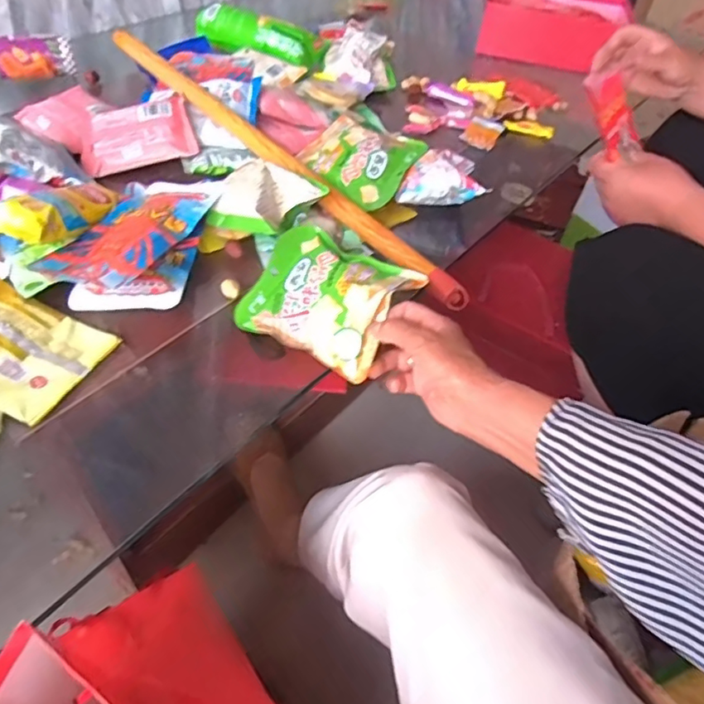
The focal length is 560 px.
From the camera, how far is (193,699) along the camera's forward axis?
53.0 centimetres

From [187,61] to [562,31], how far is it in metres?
0.632

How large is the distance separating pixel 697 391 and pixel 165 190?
0.633 metres

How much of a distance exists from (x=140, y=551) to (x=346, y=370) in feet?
1.407

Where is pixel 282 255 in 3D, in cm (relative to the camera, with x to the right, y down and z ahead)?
(-6.8, -9.5, 55.7)

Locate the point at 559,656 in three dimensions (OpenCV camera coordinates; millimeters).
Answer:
(139, 204, 377)

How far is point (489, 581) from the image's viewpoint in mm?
398

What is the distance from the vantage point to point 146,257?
507mm

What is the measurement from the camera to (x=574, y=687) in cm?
36.6

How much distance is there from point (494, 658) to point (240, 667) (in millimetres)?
304

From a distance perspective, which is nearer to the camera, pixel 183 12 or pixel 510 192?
pixel 183 12

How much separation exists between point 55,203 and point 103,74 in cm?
63.2

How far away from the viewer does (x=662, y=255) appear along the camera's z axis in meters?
0.626

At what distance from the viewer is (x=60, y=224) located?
0.525 m

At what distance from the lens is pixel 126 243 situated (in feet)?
1.714

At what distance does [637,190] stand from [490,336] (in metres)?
0.305

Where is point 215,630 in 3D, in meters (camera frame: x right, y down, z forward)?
(-0.142, 0.291, 0.589)

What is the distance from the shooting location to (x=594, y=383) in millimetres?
692

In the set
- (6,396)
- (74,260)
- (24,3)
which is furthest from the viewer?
(24,3)

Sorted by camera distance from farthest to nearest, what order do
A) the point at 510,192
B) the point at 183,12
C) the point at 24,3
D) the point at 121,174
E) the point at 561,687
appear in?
the point at 510,192 → the point at 183,12 → the point at 24,3 → the point at 121,174 → the point at 561,687

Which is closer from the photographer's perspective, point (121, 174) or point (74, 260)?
point (74, 260)

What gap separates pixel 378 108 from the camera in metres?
0.945

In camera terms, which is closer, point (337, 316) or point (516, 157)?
point (337, 316)
